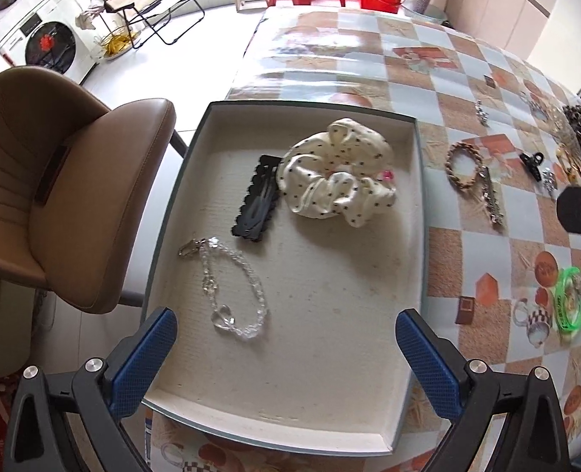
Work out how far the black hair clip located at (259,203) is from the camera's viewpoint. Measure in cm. The depth is 22.6 cm.
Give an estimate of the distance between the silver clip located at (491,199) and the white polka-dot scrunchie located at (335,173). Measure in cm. About 17.4 cm apart.
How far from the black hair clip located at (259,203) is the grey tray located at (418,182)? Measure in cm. Around 14.0 cm.
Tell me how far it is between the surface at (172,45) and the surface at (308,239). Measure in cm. It comes to 184.0 cm.
